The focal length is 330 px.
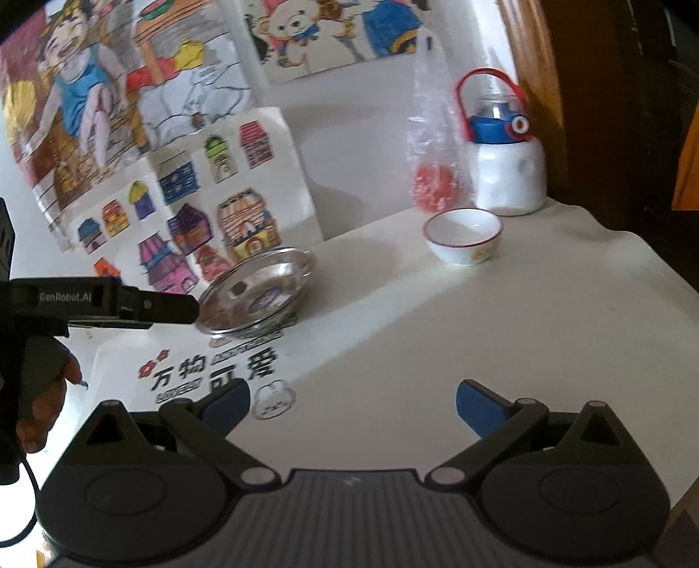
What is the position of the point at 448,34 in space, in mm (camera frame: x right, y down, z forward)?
(143, -402, 344)

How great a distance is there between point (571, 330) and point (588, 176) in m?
0.328

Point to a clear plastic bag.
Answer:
(432, 174)

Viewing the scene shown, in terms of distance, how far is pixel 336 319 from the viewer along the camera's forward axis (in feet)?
1.080

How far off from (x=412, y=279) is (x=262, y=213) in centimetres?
23.3

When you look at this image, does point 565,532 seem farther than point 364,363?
No

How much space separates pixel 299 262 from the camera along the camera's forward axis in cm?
38.8

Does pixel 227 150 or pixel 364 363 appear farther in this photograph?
pixel 227 150

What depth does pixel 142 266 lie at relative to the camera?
0.412m

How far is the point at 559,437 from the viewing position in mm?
72

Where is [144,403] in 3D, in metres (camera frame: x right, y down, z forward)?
(-0.244, 0.117, 0.309)

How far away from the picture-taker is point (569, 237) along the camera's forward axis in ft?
1.022

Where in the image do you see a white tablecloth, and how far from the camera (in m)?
[502,331], 0.250 m

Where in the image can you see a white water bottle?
(509, 174)

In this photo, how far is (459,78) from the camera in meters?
0.321

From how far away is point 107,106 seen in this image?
0.273 metres

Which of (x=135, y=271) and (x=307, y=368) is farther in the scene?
(x=135, y=271)

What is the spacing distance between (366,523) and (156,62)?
1.587 feet

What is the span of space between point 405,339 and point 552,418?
0.670 feet

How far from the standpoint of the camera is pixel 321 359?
0.291 metres
